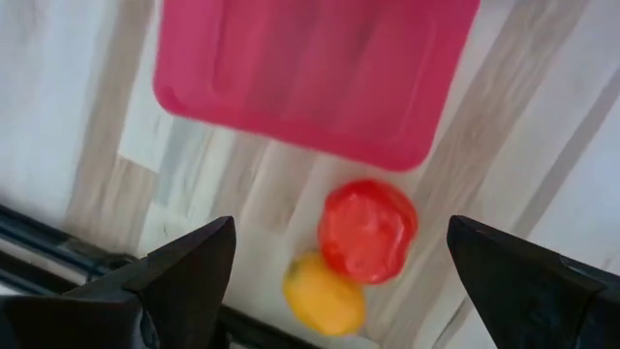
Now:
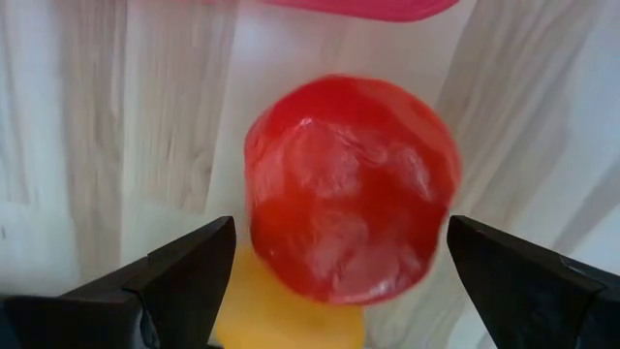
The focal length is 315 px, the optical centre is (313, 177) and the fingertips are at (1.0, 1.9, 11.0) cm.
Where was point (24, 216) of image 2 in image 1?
[182, 223]
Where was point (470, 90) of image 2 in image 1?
[430, 191]
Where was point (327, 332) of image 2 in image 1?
[346, 302]
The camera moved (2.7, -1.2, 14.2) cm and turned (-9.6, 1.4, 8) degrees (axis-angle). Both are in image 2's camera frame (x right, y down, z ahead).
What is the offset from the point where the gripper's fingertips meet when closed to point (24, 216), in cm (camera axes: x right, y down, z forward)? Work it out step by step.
Same point in image 1: (182, 223)
Lens distortion: small
Without the rotation = (182, 223) rotated by (9.6, -1.4, -8) degrees = (179, 188)
Shift in x = 179 - 24 = 155 px
Pixels from centre = 179 - 313 = -134 px
Depth = (focal length * move right - pixels from centre * move ahead) / shift = (315 * 2.7 - (-134) * 14.2) / 155 = (850.5 - (-1902.8)) / 155 = 2753.3 / 155 = 17.8 cm
Right of the camera: about -16.6 cm
Down from the camera: about 2.2 cm
Offset = (right, down, depth) - fingertips = (-16.6, 2.2, 17.8) - (1.0, 1.9, 11.0) = (-17.6, 0.3, 6.8) cm
If I closed now, would that point be between the fingertips? no
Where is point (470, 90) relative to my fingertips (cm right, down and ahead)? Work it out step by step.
Same point in image 1: (430, 191)
Lens distortion: small
Without the rotation = (430, 191) rotated by (9.6, -1.4, -8) degrees = (420, 122)
Shift in x = 420 - 470 = -50 px
Pixels from centre = 420 - 313 = 107 px
Depth = (focal length * move right - pixels from centre * move ahead) / shift = (315 * 2.7 - 107 * 14.2) / (-50) = (850.5 - 1519.4) / (-50) = -668.9 / (-50) = 13.4 cm
Right of the camera = (x - centre x) * depth / focal length = (470 - 313) * 13.4 / 315 = 6.7 cm
Down from the camera = (y - centre y) * depth / focal length = (90 - 177) * 13.4 / 315 = -3.7 cm
Offset = (right, down, depth) - fingertips = (6.7, -3.7, 13.4) - (1.0, 1.9, 11.0) = (5.7, -5.6, 2.4) cm
If I closed now, would that point be between the fingertips? no
